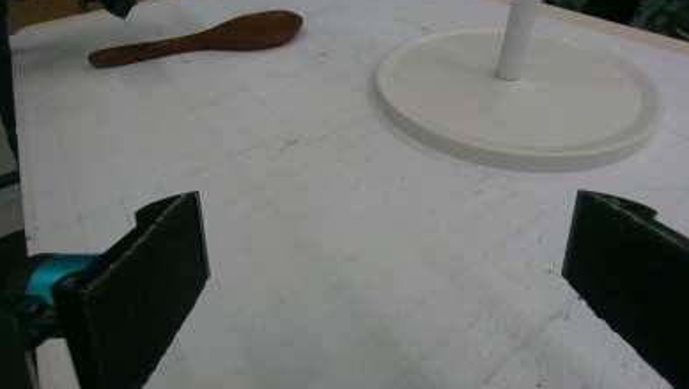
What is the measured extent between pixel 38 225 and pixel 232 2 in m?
0.394

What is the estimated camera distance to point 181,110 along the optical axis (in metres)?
0.308

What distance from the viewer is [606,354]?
0.504 feet

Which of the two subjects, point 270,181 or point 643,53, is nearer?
point 270,181

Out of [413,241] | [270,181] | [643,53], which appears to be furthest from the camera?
[643,53]

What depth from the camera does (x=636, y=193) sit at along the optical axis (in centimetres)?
21.9

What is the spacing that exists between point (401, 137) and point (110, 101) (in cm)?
24.9

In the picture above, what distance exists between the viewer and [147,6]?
20.19 inches

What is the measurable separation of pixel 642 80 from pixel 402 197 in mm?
221

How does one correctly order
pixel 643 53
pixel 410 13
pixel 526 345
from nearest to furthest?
pixel 526 345 < pixel 643 53 < pixel 410 13

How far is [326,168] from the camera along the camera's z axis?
0.245 metres

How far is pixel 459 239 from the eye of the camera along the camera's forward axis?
7.86 inches

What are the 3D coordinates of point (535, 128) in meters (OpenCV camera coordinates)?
(0.125, -0.044, 0.251)

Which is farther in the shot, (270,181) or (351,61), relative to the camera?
(351,61)

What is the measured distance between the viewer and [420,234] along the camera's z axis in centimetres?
20.3

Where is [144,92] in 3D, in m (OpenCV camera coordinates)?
(-0.175, -0.089, 0.333)

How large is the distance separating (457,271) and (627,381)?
0.244ft

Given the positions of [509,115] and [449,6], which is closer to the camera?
[509,115]

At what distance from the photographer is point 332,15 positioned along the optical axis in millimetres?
451

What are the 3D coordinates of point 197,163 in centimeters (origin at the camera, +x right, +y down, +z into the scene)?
(-9.8, -2.1, 25.6)

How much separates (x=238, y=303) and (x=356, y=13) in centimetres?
38.9

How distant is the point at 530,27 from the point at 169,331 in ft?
0.978

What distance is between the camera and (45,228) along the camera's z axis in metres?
0.220
